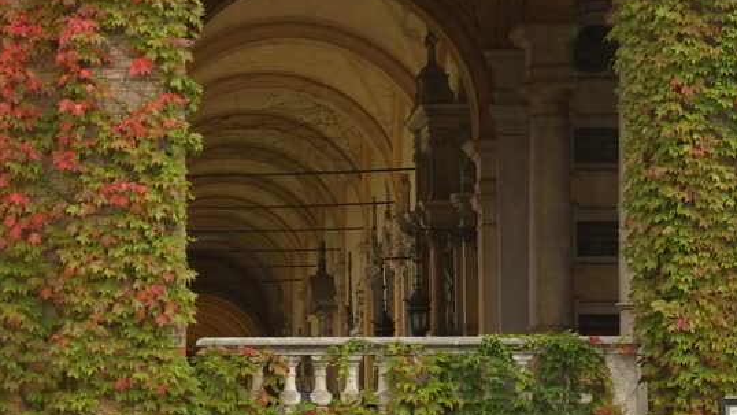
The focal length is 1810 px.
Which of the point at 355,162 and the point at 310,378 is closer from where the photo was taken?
the point at 310,378

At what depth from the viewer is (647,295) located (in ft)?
48.7

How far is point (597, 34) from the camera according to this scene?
24822 millimetres

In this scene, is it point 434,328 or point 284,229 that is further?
point 284,229

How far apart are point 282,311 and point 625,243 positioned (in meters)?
44.7

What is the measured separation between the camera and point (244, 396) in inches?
565

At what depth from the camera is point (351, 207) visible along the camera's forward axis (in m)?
44.1

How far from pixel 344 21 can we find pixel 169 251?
59.4ft

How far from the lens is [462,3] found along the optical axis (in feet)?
85.6

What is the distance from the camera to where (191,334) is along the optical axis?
79.2m

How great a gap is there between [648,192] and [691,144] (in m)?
0.54

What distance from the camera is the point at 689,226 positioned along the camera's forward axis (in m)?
14.6

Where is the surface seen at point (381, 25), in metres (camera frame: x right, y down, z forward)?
(0.22, -3.13, 31.16)

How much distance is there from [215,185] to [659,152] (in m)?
37.5

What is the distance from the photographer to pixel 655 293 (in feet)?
48.6

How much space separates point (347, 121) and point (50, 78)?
24.8 metres

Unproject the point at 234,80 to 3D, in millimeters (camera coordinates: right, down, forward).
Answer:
(-2679, -2556, 36425)

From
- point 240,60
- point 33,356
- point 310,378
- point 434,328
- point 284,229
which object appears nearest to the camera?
point 33,356

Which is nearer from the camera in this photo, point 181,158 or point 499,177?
point 181,158

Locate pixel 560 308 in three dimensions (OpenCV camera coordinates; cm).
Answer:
(251, 132, 2361)

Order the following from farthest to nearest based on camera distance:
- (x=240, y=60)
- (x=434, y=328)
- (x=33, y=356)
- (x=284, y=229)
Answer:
(x=284, y=229) > (x=240, y=60) > (x=434, y=328) > (x=33, y=356)

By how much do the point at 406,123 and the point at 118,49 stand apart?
16479mm

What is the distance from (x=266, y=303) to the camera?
63.5 metres
